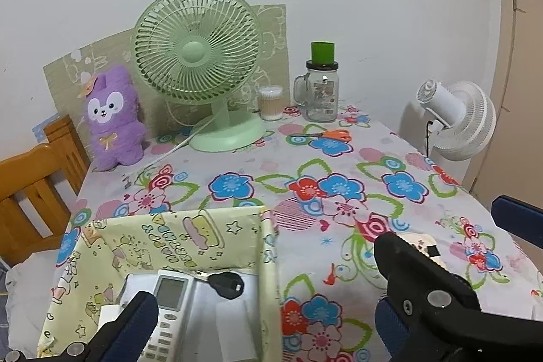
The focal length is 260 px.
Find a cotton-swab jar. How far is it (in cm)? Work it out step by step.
Location: (271, 102)
Endpoints: (257, 104), (284, 101)
Apparent span = √((284 - 257)² + (104 - 101)²) = 27 px
Physical span ≈ 6.2 cm
Depth = focal length · physical span / apparent span = 260 · 6.2 / 27 = 59.7 cm
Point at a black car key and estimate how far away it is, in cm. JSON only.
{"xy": [225, 283], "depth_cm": 26.5}
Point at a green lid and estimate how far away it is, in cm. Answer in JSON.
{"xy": [322, 53], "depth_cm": 46.0}
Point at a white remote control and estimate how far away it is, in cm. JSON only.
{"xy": [165, 314], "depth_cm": 23.3}
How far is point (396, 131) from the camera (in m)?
0.836
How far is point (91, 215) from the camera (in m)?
0.396
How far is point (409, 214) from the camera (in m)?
0.341
